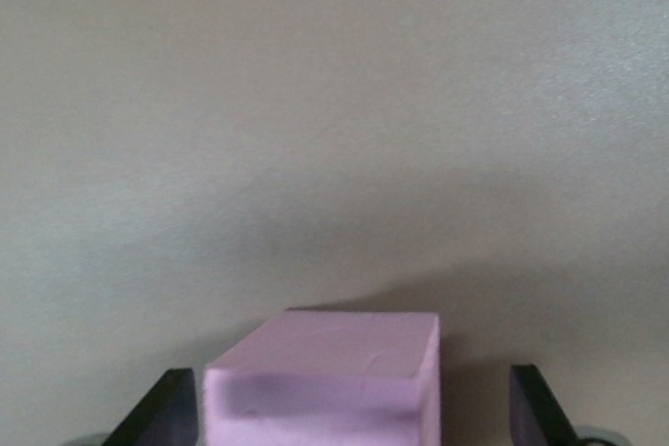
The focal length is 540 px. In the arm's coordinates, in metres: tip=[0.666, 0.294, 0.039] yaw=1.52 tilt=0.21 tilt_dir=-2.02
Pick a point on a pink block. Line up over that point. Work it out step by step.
Pink block: pixel (323, 419)
Spot straight below the gripper: (354, 373)
Gap right in the picture ≈ -0.003 m
Gap up in the picture ≈ -0.003 m
Picture right, in the arm's axes = (cos(yaw), sin(yaw)) = (cos(1.52), sin(1.52)) = (0.051, 0.999)
Picture up, in the arm's axes = (-sin(yaw), cos(yaw)) = (-0.999, 0.051)
Move = gap right * picture right + gap up * picture up = -0.003 * (0.051, 0.999) + (-0.003) * (-0.999, 0.051) = (0.003, -0.003) m
New position = tip + move = (0.666, 0.294) + (0.003, -0.003) = (0.669, 0.291) m
Length of the move = sqrt(0.003^2 + (-0.003)^2) = 0.004 m
Already lined up (within 0.02 m)? 0.004 < 0.02, so yes
